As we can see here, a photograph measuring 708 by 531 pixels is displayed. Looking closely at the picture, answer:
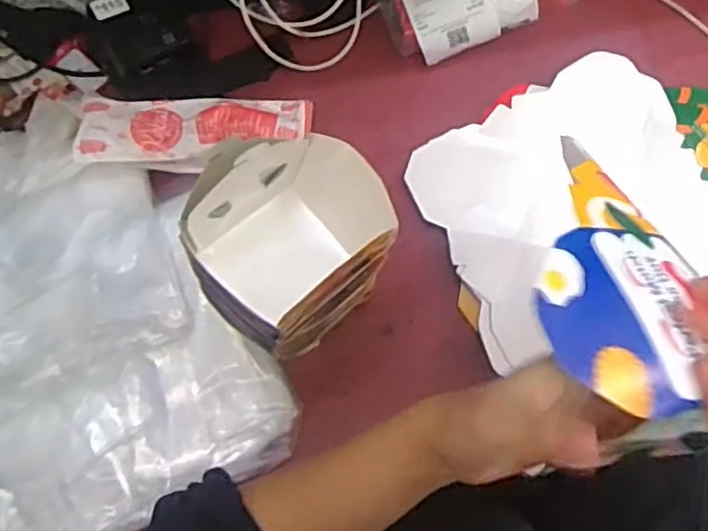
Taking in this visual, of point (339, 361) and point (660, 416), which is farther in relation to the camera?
point (339, 361)

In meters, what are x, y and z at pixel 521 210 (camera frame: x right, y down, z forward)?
(0.156, -0.052, 0.614)

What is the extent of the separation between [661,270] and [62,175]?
515mm

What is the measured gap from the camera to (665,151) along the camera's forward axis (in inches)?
23.45

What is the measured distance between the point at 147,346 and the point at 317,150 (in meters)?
0.251

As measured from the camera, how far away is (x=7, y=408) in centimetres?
63.5

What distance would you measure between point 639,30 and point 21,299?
624 millimetres

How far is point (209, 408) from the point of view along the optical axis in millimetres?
632

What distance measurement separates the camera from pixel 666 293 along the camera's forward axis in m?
0.329

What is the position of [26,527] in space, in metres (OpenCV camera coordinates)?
(-0.253, 0.198, 0.631)

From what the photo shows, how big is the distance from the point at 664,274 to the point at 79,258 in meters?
0.506

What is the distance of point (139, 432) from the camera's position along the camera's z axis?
24.62 inches

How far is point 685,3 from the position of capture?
0.647 metres

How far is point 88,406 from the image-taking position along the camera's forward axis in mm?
646

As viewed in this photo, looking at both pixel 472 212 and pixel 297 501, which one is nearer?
pixel 297 501

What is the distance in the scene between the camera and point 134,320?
0.636 m

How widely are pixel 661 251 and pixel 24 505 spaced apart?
54.5 cm

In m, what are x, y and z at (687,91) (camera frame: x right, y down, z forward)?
(0.330, -0.171, 0.620)

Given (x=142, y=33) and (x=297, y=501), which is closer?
(x=297, y=501)

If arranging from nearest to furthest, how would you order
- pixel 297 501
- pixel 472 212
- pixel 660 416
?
pixel 660 416 → pixel 297 501 → pixel 472 212

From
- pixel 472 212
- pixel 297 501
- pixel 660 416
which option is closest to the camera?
pixel 660 416

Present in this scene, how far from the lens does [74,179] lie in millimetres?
660

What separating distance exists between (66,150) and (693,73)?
59.9 centimetres
